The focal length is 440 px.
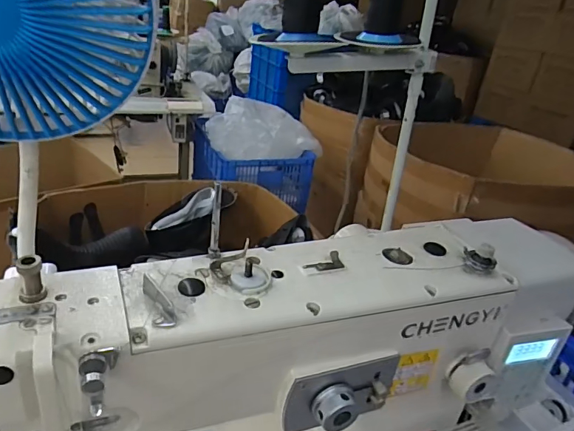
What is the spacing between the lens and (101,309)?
299 millimetres

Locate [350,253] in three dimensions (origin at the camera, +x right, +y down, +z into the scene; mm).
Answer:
(58, 34, 410)

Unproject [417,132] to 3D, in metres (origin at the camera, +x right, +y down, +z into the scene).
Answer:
(0.712, -0.457, 2.456)

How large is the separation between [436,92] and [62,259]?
1928 mm

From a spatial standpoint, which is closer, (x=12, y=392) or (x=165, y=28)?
(x=12, y=392)

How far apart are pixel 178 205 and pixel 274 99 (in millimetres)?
1565

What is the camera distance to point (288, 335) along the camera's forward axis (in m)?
0.334

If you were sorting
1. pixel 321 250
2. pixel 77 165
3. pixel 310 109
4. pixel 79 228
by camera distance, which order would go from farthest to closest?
pixel 310 109 > pixel 77 165 > pixel 79 228 > pixel 321 250

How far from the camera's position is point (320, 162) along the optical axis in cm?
233.9

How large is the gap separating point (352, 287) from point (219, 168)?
144.1 centimetres

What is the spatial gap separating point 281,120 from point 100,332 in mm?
1725

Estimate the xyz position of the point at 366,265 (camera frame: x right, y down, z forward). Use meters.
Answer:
(0.069, 0.043, 0.395)

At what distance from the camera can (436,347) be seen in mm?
412

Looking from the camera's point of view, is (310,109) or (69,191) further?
(310,109)

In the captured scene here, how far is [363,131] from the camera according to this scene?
2.025 meters

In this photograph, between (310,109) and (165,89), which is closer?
(165,89)

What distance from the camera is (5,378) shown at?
256 mm

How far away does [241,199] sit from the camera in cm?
135.4

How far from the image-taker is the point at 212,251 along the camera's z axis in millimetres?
375

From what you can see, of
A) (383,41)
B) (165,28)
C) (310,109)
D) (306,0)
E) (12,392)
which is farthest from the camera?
(310,109)

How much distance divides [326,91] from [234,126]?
2.481 feet

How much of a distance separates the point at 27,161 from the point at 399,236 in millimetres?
342

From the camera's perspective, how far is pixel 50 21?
0.670 ft
